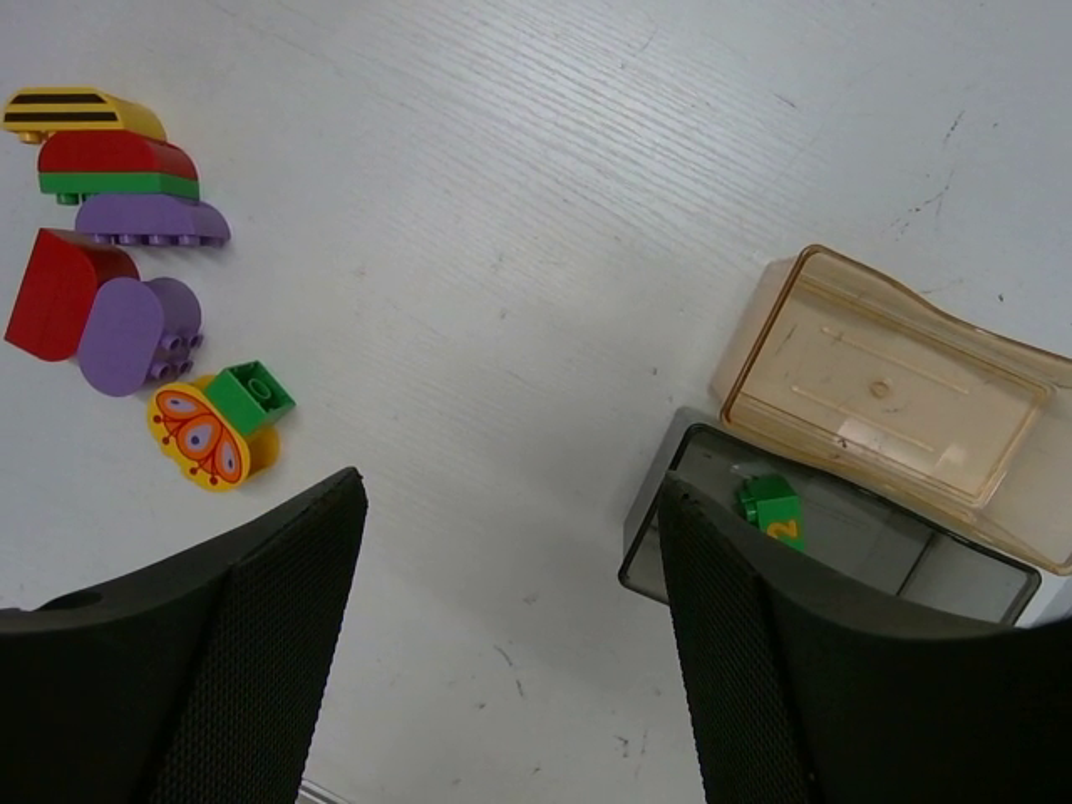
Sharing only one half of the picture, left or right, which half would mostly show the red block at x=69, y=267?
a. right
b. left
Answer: b. left
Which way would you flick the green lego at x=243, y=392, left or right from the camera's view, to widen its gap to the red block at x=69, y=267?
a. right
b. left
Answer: a. right
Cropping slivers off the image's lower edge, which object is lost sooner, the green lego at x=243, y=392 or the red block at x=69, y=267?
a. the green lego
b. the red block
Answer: a. the green lego
